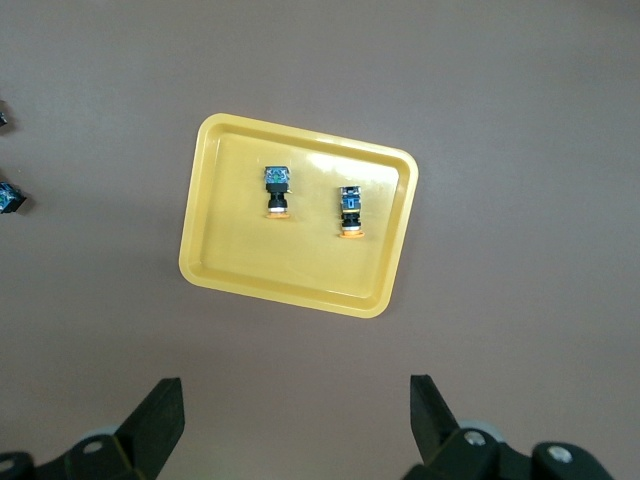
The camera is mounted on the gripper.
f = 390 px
The yellow tray at pixel [294, 260] lies at roughly 25 inches from the camera.
Measured across, the yellow tray at pixel [294, 260] comes to 13 inches.
